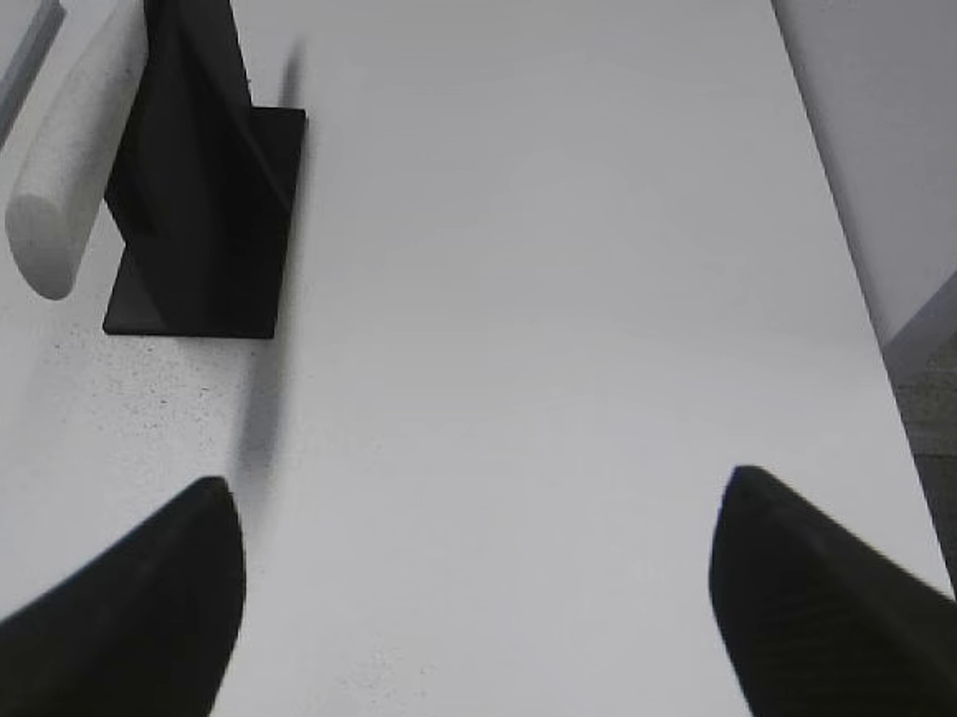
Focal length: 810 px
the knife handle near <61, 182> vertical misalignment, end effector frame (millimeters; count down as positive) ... -24
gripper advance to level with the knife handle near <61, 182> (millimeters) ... 140
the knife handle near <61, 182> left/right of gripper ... left
